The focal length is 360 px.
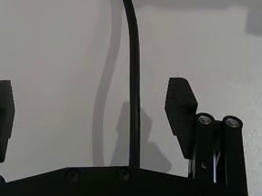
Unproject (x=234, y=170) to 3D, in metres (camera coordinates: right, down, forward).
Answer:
(0.035, 0.025, 0.134)

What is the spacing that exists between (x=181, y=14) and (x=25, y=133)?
0.396 ft

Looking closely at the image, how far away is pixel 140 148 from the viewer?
0.658 ft

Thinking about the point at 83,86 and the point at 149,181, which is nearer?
the point at 149,181

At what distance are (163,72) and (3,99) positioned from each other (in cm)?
10.0

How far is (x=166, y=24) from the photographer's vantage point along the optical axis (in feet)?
0.742

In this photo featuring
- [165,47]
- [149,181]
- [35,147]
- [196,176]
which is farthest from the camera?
[165,47]

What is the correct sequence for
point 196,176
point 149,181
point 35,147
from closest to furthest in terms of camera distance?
point 149,181
point 196,176
point 35,147

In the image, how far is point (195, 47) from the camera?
22.6cm

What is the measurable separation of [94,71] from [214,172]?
0.315ft

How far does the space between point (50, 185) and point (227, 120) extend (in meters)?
0.078

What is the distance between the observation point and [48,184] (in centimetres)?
10.7

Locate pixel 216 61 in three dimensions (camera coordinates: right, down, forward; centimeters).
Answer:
(5.1, -2.3, 22.6)

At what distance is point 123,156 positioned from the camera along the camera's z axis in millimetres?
197

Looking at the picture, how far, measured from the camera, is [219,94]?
0.721ft

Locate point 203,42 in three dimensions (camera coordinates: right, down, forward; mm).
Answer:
(44, -35, 227)

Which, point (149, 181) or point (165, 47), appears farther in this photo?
point (165, 47)

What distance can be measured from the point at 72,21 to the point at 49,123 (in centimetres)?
6.5

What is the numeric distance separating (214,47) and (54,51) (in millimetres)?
98

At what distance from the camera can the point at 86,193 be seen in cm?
10.6

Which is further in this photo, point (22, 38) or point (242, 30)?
point (242, 30)

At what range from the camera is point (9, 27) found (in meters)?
0.204

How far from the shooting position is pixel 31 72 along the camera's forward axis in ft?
0.653
